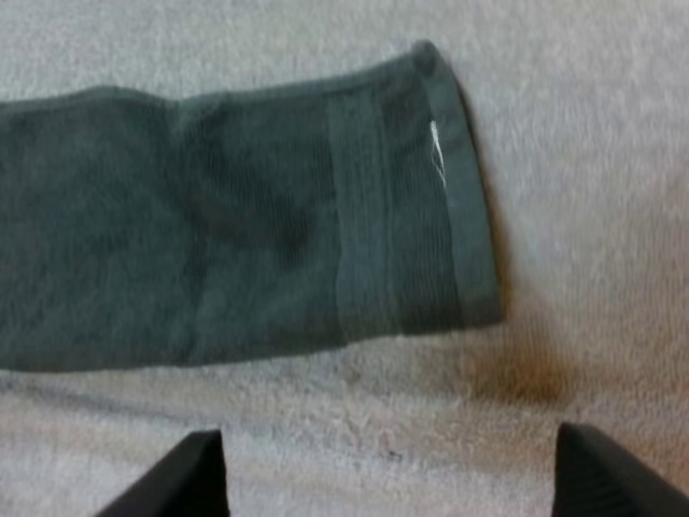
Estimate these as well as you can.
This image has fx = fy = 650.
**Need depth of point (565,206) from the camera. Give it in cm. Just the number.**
30.8

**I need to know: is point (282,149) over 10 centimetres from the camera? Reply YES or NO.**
YES

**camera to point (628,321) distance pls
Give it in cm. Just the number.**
29.6

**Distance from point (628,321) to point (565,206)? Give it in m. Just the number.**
0.059

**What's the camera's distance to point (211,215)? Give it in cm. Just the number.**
33.5

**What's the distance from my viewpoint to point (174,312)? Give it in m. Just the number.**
0.332

